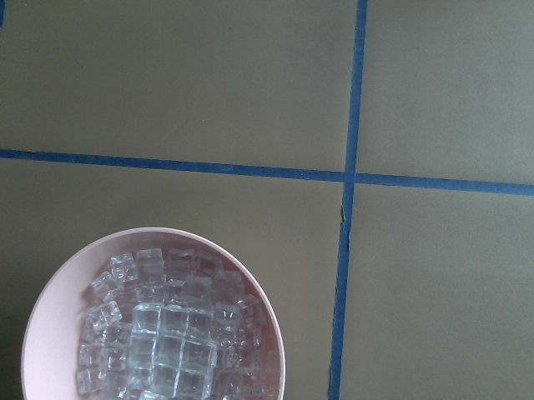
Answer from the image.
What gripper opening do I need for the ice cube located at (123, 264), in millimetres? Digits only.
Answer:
20
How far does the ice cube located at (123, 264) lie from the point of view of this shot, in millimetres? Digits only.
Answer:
337
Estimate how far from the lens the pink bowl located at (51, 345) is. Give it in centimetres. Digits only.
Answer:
31.9
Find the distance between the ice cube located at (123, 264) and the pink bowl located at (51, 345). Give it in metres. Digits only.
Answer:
0.085
